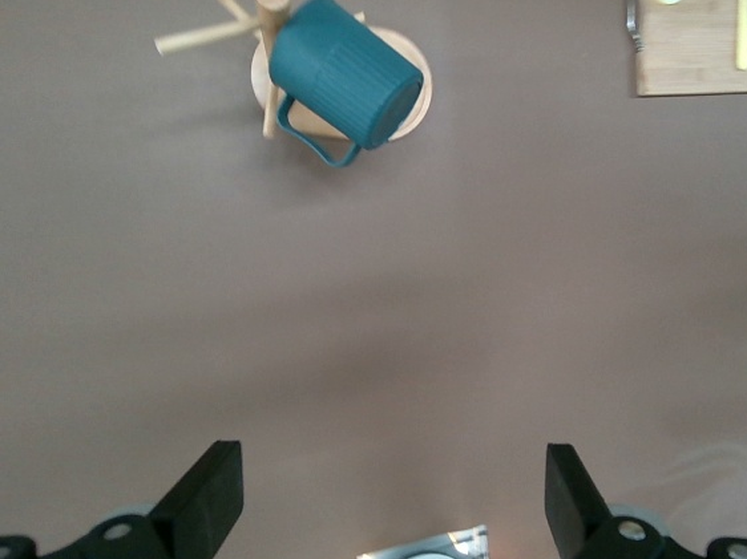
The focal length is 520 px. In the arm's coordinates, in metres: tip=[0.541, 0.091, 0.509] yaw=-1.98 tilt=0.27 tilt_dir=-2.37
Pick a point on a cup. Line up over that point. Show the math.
Cup: pixel (344, 67)
Going straight down, the gripper lands at: (320, 237)
Gap right in the picture ≈ 0.015 m
Gap up in the picture ≈ 0.162 m
Picture right, in the arm's axes = (cos(yaw), sin(yaw)) = (cos(-1.98), sin(-1.98)) = (-0.398, -0.917)
Picture up, in the arm's axes = (-sin(yaw), cos(yaw)) = (0.917, -0.398)
Move = gap right · picture right + gap up · picture up = 0.015 · (-0.398, -0.917) + 0.162 · (0.917, -0.398) = (0.143, -0.078) m
Target = tip + move = (0.541, 0.091) + (0.143, -0.078) = (0.684, 0.013) m
Distance to move = √(0.143² + (-0.078)²) = 0.163 m
Lined up already (within 0.02 m)? 0.163 ≥ 0.02, so no
